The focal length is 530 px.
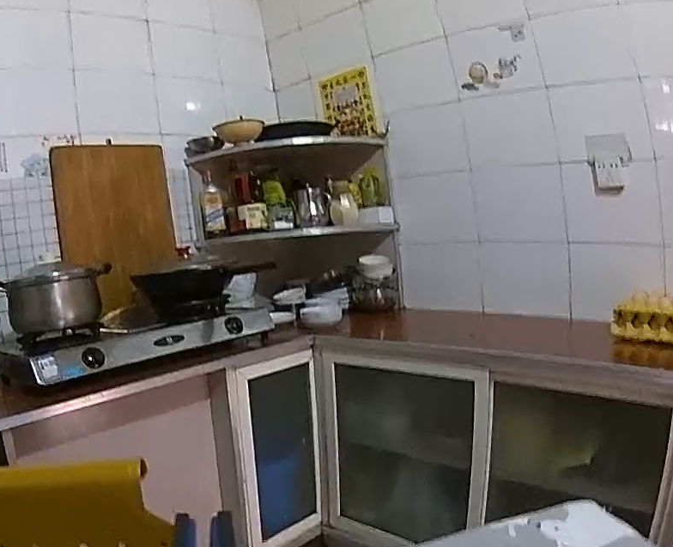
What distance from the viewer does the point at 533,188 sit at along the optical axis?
5.398ft

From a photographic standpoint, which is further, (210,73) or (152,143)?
(210,73)

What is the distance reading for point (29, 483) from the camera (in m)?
0.220

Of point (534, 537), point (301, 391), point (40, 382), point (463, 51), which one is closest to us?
point (534, 537)

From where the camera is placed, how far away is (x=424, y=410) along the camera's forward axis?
4.384ft

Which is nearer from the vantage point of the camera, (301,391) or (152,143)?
(301,391)

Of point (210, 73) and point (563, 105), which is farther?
point (210, 73)

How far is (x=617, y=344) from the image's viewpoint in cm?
118.2

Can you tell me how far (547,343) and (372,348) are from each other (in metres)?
0.467

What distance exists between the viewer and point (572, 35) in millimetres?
1477

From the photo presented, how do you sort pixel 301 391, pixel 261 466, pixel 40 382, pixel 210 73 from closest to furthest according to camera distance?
pixel 40 382 → pixel 261 466 → pixel 301 391 → pixel 210 73

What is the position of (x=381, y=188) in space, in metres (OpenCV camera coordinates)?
(0.177, -0.320, 1.981)

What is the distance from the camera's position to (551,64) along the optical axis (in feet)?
5.064

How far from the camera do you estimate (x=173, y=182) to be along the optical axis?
1.857m

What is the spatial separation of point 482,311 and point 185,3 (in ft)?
5.437

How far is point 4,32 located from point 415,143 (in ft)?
4.783

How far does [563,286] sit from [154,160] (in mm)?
1434

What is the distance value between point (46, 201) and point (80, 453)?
0.868 metres

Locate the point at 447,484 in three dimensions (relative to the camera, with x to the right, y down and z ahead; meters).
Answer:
(0.315, 0.533, 1.305)

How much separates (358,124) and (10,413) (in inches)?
64.12

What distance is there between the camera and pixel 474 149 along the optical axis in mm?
1760

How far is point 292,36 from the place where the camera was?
2.195 meters

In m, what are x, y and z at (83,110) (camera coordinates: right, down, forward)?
(-0.806, -0.592, 1.596)
